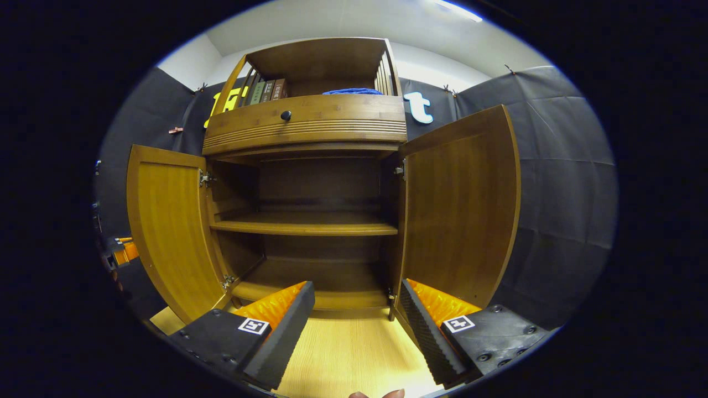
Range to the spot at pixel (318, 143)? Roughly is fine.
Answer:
Roughly 15 inches.
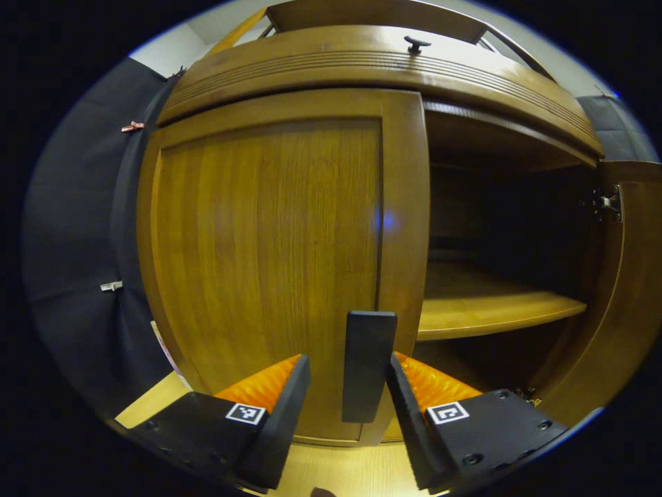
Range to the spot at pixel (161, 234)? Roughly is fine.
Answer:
Roughly 7 inches.
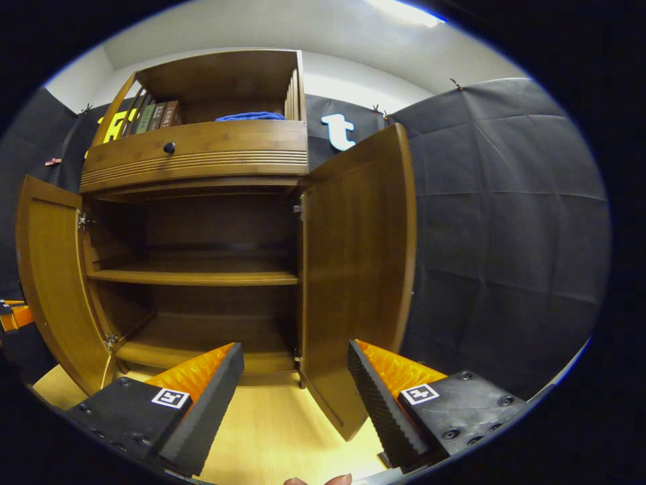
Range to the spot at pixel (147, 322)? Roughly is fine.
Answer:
Roughly 22 inches.
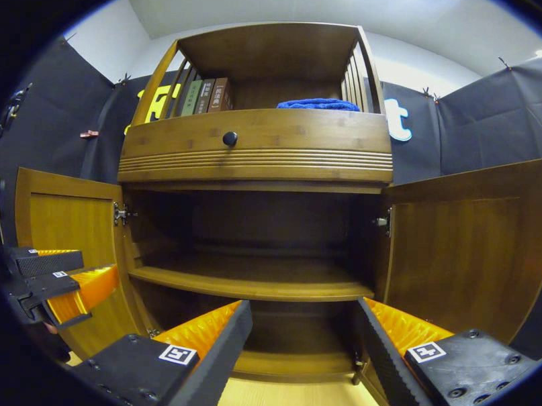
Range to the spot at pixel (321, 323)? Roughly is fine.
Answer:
Roughly 25 inches.
